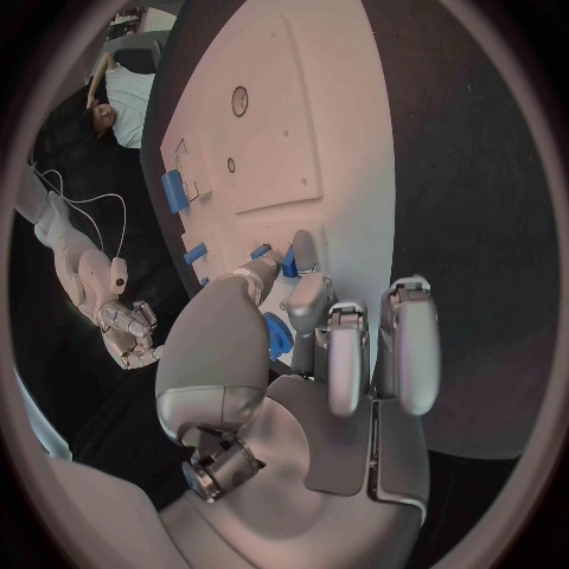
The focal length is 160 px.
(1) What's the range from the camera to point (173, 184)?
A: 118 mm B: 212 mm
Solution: B
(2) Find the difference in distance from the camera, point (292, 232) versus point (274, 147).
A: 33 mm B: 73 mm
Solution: A
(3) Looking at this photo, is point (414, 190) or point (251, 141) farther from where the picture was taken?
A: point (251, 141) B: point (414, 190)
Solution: A
